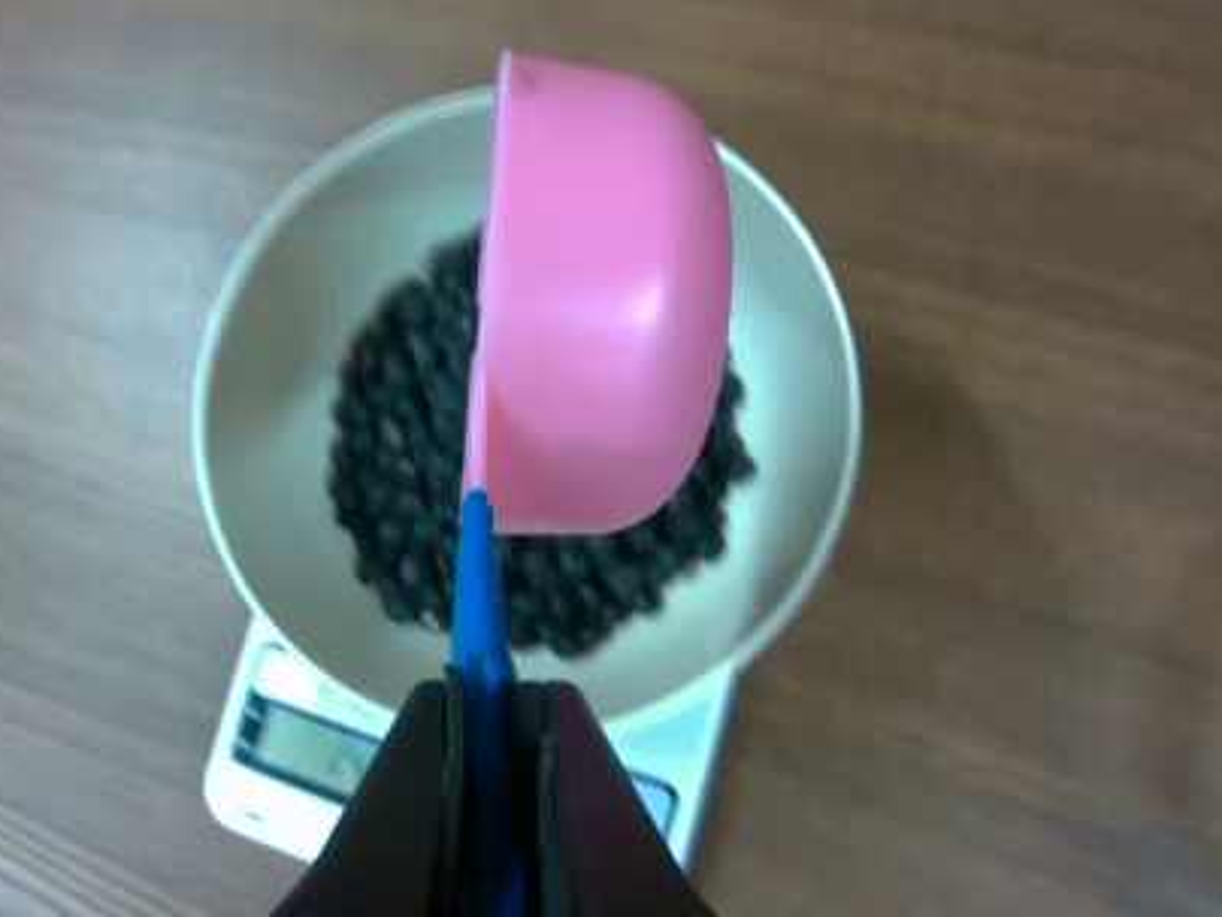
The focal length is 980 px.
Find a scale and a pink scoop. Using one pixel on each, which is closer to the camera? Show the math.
Scale: at (300, 733), depth ~ 31.7 cm
Pink scoop: at (609, 219), depth ~ 12.7 cm
Compare the depths: 12.7 < 31.7
Closer: pink scoop
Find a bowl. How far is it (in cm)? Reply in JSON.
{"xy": [385, 195], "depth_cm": 28.7}
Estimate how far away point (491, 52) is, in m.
0.388
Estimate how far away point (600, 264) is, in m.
0.126
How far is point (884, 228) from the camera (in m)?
0.344
